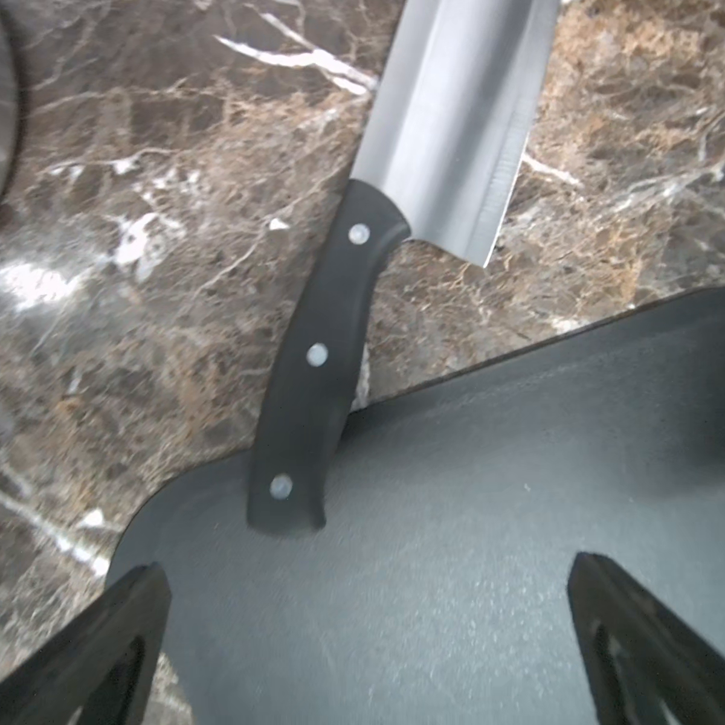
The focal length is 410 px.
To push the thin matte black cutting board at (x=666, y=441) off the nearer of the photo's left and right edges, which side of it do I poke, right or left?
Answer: left
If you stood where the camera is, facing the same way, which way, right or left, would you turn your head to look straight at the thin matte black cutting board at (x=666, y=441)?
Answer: right
